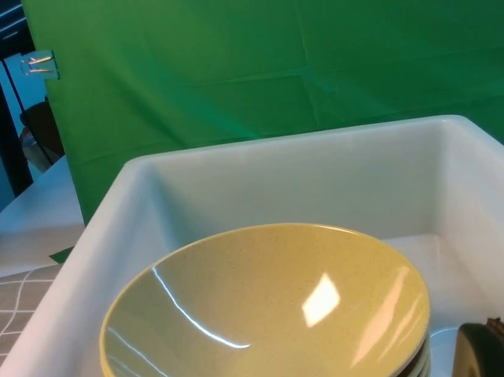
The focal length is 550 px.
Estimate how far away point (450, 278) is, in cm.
60.5
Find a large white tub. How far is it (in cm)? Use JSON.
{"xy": [292, 152], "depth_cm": 63.9}
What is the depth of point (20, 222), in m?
0.84
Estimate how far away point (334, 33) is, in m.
0.63
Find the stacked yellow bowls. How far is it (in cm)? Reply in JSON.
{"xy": [268, 322], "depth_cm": 42.2}
